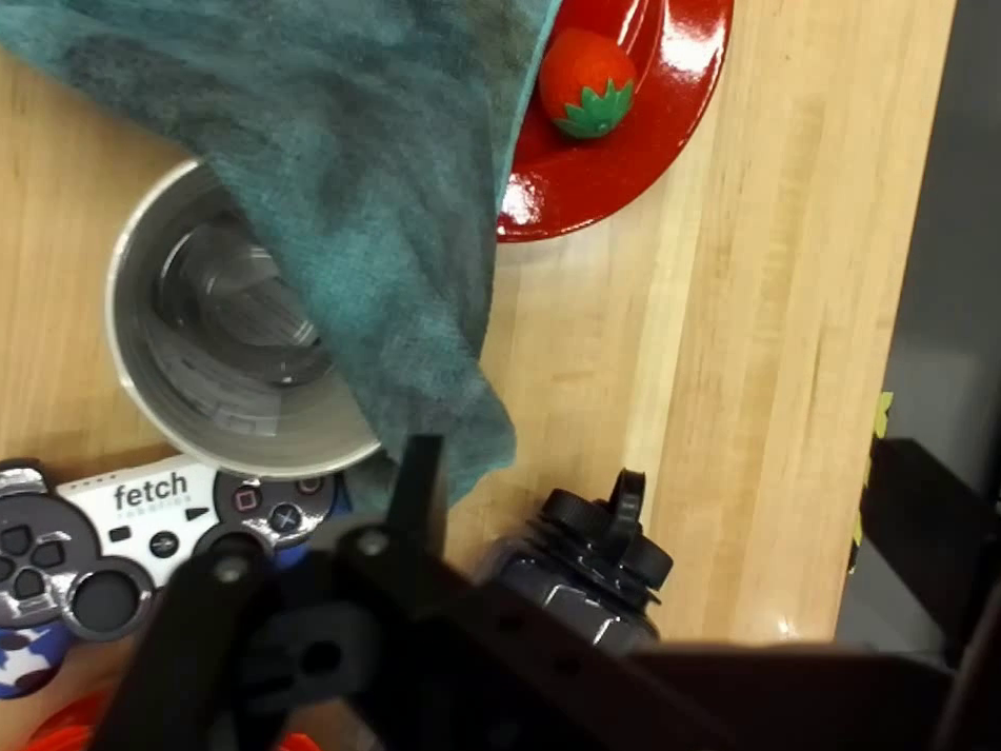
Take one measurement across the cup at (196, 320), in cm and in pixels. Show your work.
Physical size ≈ 8.6 cm
Endpoints: (131, 215), (296, 478)
Size in the image = √((296 − 131)² + (478 − 215)²) = 310 px
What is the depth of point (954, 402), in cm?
203.3
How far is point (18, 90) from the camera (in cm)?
28.8
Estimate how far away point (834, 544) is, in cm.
50.4
